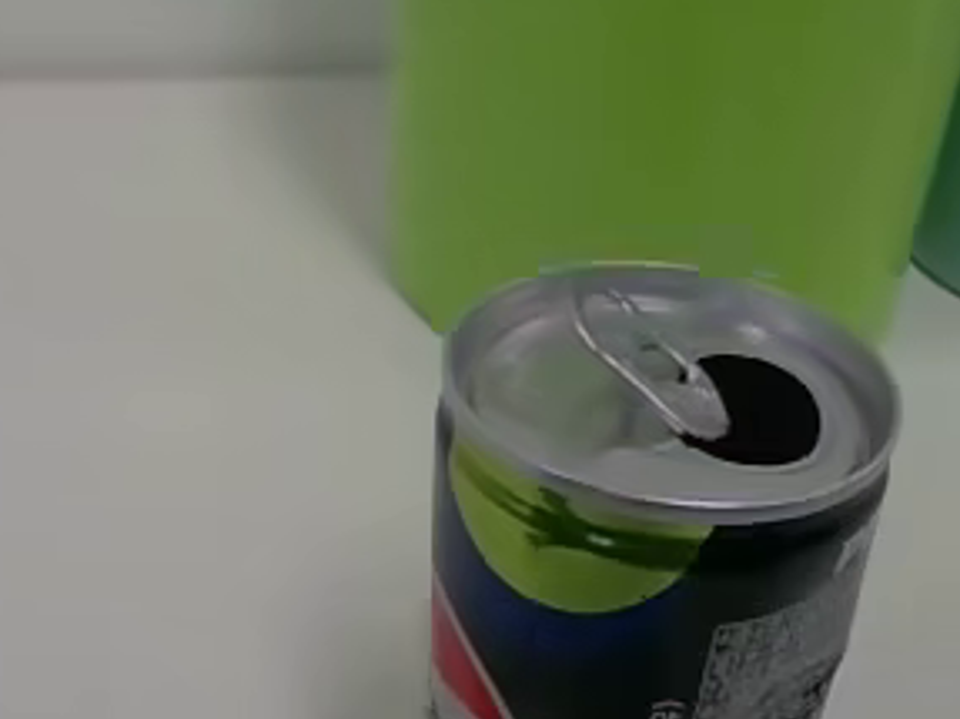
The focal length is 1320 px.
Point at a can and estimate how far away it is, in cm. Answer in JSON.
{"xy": [650, 553], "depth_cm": 13.3}
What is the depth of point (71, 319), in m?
0.34
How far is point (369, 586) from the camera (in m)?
0.27
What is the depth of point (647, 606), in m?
0.14
